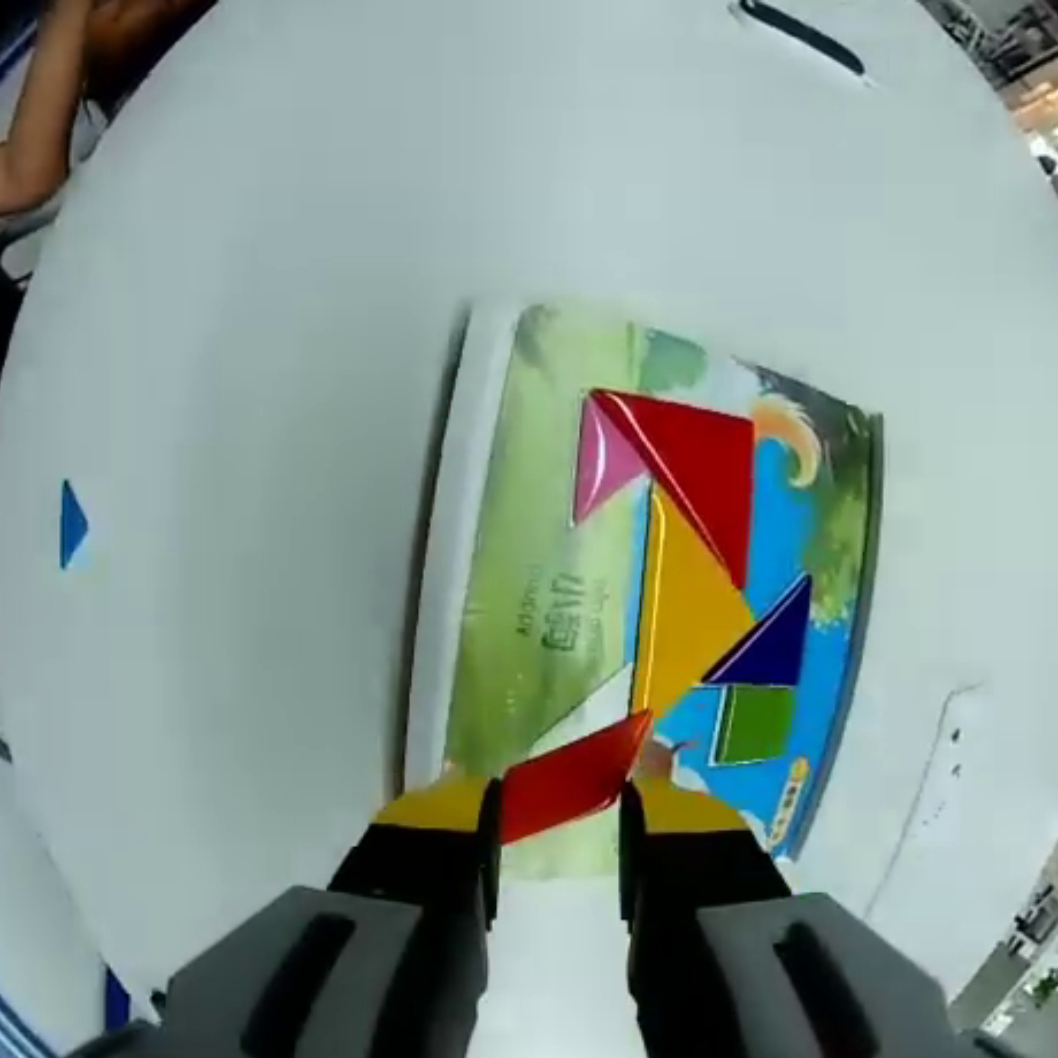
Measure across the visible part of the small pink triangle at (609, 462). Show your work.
Real span ~ 2.2 cm
Edges: (579, 459), (645, 466)
Span in pixels = sqrt((645 - 579)**2 + (466 - 459)**2) = 66 px
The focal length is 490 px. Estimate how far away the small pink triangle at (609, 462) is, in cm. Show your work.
Distance = focal length * real span / span in pixels = 490 * 2.2 / 66 = 16.3 cm
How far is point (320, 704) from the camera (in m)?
0.159
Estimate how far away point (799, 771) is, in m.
0.169
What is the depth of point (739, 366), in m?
0.160
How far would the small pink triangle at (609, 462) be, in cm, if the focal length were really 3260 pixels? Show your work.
Distance = focal length * real span / span in pixels = 3260 * 2.2 / 66 = 108.7 cm
